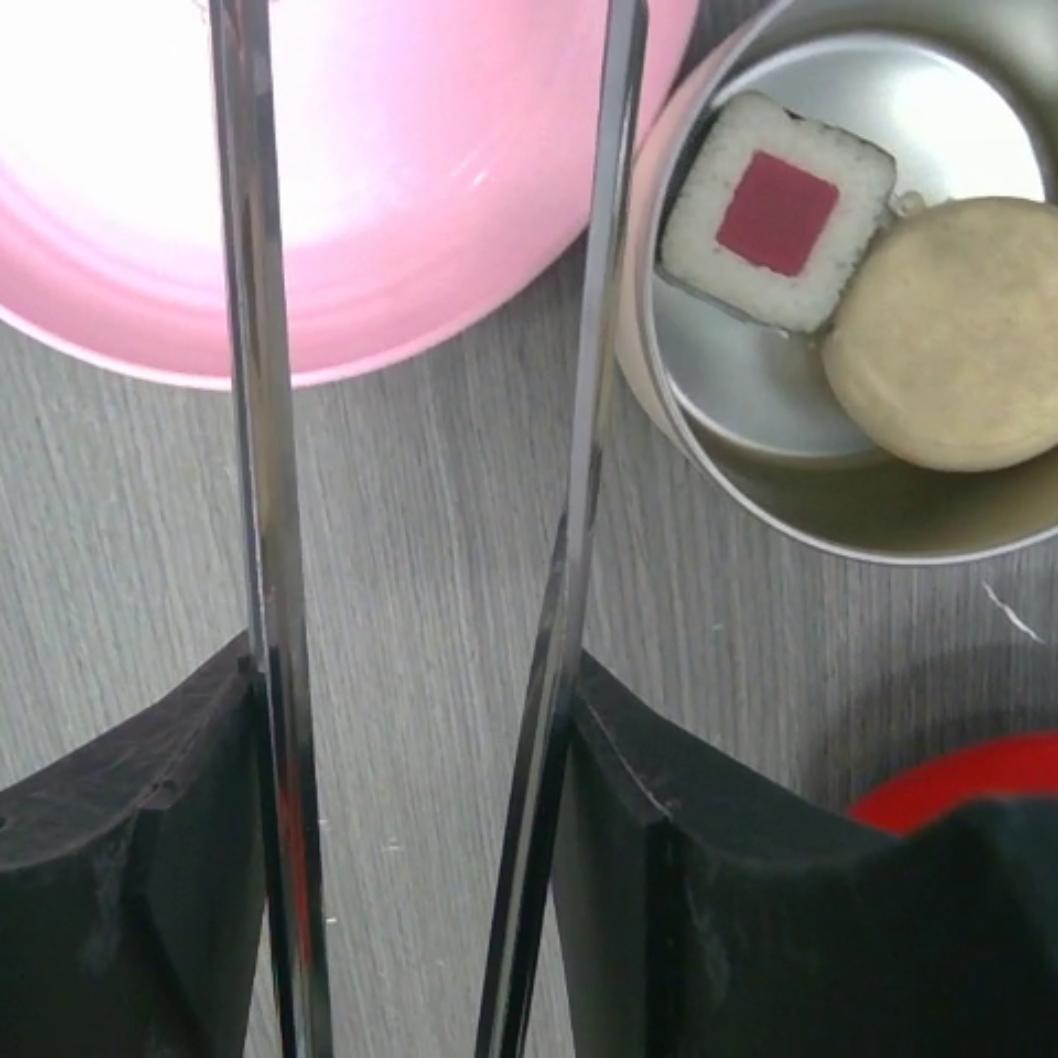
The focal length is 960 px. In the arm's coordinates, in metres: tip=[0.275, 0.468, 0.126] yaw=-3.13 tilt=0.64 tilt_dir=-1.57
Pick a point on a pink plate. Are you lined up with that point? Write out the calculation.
Pink plate: pixel (14, 115)
Where the gripper would land if it went straight down: (413, 513)
Error right in the image ≈ -0.093 m
Error up in the image ≈ 0.099 m
Image right, in the arm's axes = (cos(yaw), sin(yaw)) = (cos(-3.13), sin(-3.13)) = (-1.000, -0.012)
Image up, in the arm's axes = (-sin(yaw), cos(yaw)) = (0.012, -1.000)
Move = error right × image right + error up × image up = -0.093 × (-1.000, -0.012) + 0.099 × (0.012, -1.000) = (0.094, -0.098) m
New position = tip + move = (0.275, 0.468) + (0.094, -0.098) = (0.369, 0.370) m
Length of the move = √(0.094² + (-0.098)²) = 0.136 m
Lined up (within 0.02 m)? 0.136 ≥ 0.02, so no
